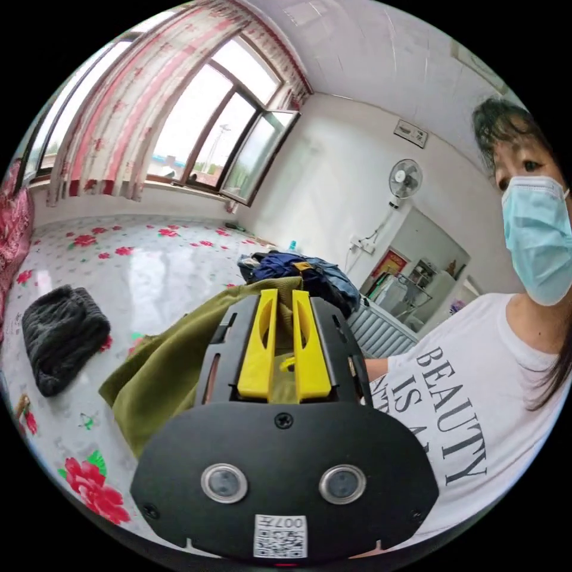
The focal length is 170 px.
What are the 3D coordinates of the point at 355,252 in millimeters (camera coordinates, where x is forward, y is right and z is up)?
(2028, 860, 494)

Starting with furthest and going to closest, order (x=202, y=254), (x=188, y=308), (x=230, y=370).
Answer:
(x=202, y=254), (x=188, y=308), (x=230, y=370)

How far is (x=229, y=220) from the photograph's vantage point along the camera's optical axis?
2209 mm

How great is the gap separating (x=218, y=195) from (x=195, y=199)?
0.426 meters

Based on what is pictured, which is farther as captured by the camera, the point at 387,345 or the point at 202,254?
the point at 387,345

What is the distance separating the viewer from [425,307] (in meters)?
2.037

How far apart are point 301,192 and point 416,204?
1.492 meters

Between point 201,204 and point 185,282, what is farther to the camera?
point 201,204

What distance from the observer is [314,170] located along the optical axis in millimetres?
1801

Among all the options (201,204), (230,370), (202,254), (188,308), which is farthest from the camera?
(201,204)

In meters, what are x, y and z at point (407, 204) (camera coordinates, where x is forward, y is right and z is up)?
(1.598, 1.479, 1.072)

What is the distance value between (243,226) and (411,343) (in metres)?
3.159

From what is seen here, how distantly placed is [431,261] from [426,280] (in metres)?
0.273

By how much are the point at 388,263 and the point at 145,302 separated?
247.4 centimetres

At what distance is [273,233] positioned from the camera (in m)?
2.276

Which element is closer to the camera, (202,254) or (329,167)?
(202,254)

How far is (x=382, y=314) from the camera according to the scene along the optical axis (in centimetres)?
209.0

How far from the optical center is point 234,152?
1.688 meters

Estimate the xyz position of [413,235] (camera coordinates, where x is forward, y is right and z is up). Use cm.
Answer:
(175.5, 162.6, 73.2)

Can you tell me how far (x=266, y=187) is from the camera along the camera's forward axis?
2055 millimetres

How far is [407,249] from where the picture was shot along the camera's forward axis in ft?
6.069

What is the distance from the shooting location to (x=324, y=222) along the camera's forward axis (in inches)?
79.48

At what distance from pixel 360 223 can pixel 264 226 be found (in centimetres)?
131.5
